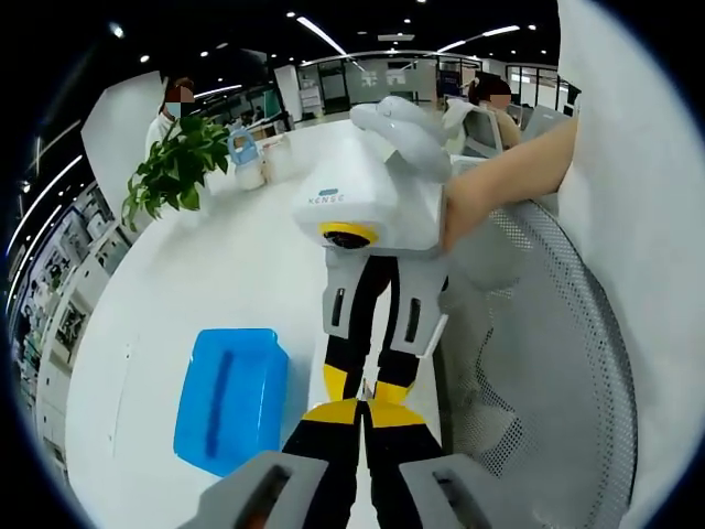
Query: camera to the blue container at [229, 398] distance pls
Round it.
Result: About 23 cm
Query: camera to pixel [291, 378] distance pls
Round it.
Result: About 25 cm
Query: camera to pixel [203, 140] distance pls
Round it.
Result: About 40 cm
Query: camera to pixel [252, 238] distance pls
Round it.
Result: About 44 cm
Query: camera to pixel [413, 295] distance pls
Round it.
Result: About 14 cm
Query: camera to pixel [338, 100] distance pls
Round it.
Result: About 411 cm
